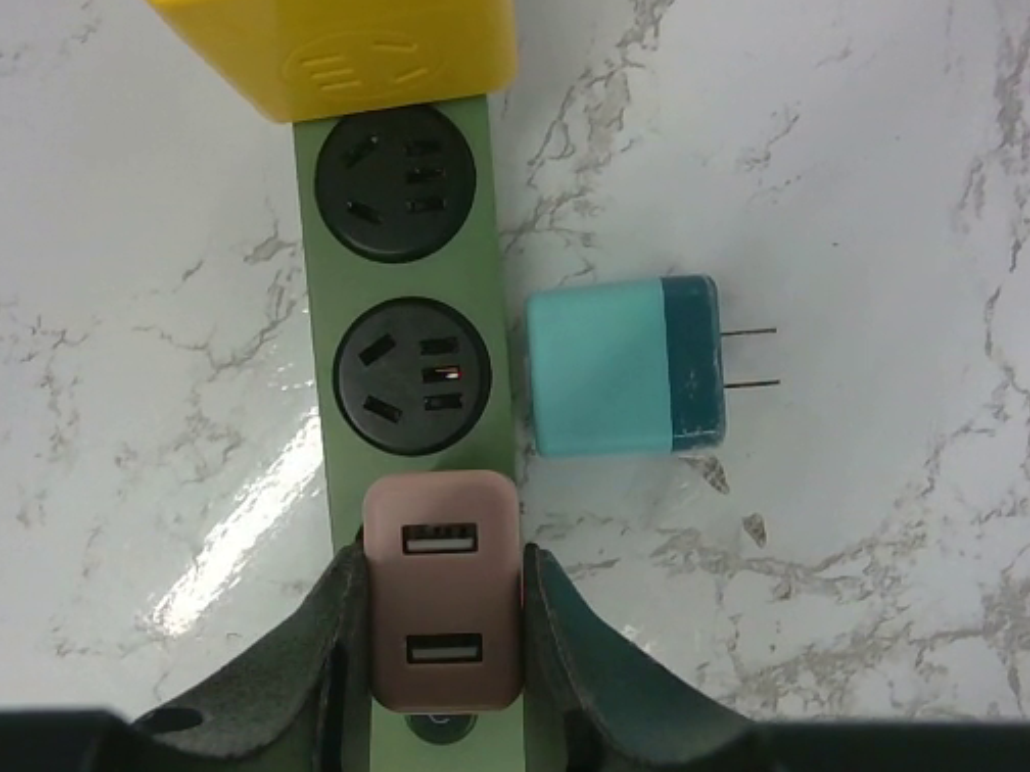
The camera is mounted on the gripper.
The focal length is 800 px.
<question>How wide do my fingers need to spread to hold the teal charger located at column 624, row 366?</question>
<answer>45 mm.</answer>
<question>Pick the farther one: the teal charger located at column 624, row 366 or the yellow cube plug located at column 332, row 41.</question>
<answer>The teal charger.</answer>
<question>So which is further, the green power strip located at column 409, row 284 or the pink USB charger plug located at column 442, row 617?</question>
<answer>The green power strip.</answer>
